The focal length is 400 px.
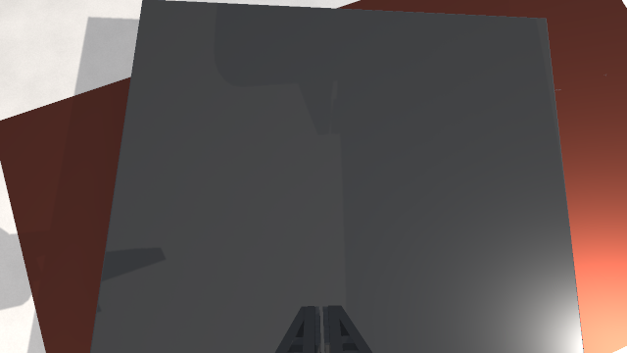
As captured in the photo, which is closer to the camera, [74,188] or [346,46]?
[346,46]

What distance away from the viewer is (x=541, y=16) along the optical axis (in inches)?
10.51

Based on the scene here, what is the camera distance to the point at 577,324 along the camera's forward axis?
0.579ft

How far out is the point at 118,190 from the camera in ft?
0.603

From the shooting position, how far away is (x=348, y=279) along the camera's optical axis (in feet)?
0.584

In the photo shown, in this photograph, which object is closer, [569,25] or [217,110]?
[217,110]

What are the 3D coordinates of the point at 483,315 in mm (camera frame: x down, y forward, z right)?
(61, 176, 75)

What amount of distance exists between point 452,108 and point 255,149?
0.099 meters

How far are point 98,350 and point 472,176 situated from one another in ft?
0.600

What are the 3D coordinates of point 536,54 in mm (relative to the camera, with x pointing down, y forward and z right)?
(-63, 206, 115)

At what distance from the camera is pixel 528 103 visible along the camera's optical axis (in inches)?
7.87

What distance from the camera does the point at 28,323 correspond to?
21.5 cm

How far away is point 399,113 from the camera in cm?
19.7

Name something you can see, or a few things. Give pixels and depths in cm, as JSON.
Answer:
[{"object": "box", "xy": [338, 183], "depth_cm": 18.8}]

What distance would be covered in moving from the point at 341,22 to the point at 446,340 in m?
0.160

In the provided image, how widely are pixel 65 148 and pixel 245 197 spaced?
12.9cm

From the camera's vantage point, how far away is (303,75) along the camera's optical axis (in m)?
0.200

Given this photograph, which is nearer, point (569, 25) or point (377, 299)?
point (377, 299)
